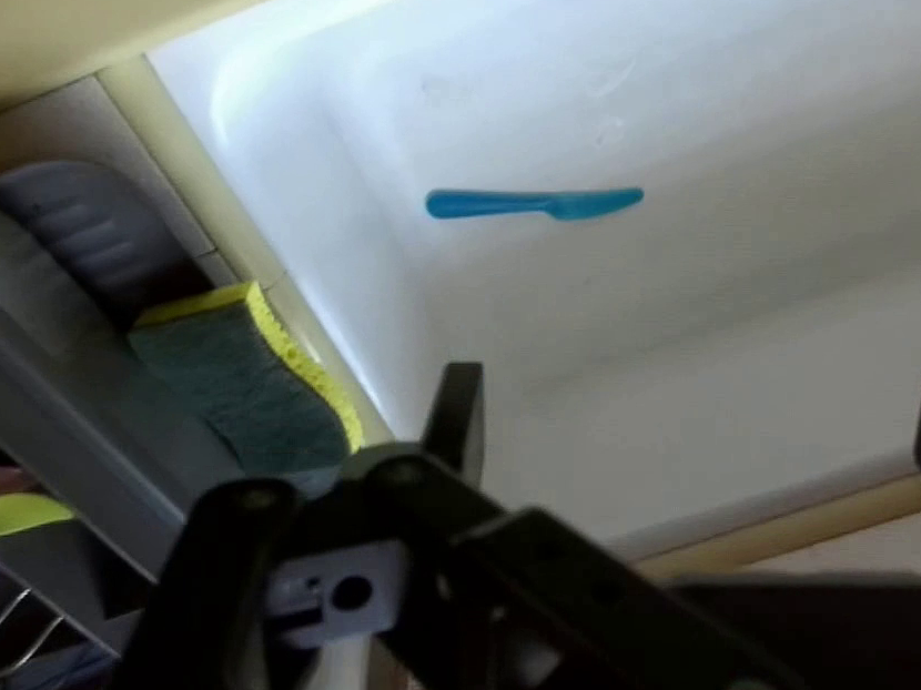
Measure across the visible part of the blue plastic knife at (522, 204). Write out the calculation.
Actual size ≈ 17.1 cm
Edges: (425, 206), (637, 203)
Size in the image = sqrt((637 - 425)^2 + (206 - 203)^2) = 212 px
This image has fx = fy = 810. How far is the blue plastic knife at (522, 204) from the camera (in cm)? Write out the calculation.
Distance = focal length * actual size / size in the image = 810 * 17.1 / 212 = 65.3 cm
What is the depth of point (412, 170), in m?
0.631
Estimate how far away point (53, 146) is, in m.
0.419
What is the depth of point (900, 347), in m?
0.702
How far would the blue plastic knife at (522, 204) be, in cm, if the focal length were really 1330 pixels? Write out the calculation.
Distance = focal length * actual size / size in the image = 1330 * 17.1 / 212 = 107.3 cm
